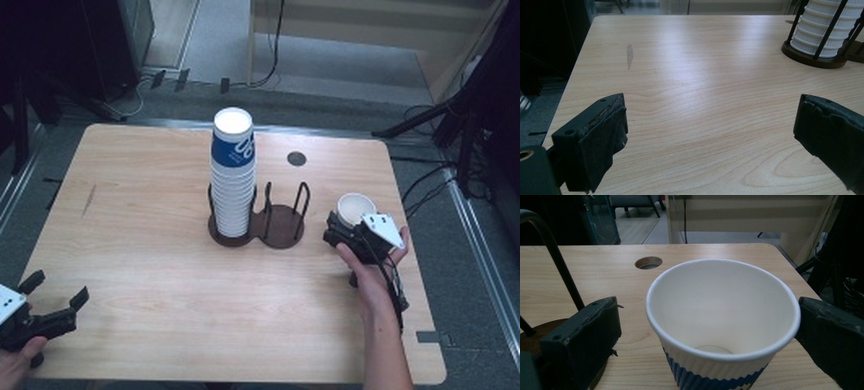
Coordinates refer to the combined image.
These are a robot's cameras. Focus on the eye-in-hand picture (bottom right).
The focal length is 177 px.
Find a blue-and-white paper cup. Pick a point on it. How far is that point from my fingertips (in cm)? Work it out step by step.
Where the fingertips would meet: pixel (705, 302), depth ≈ 11.2 cm
Blue-and-white paper cup: pixel (723, 329), depth ≈ 15.4 cm
Forward = object depth - fingertip depth = 15.4 - 11.2 = 4.2 cm
Right of the fingertips ≈ 1.9 cm
Down from the fingertips ≈ 2.6 cm
Distance = √(forward² + right² + down²) = √(4.2² + 1.9² + 2.6²) = 5.3 cm
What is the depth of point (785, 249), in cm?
184.5
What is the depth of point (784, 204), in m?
1.298
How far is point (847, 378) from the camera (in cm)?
6.1
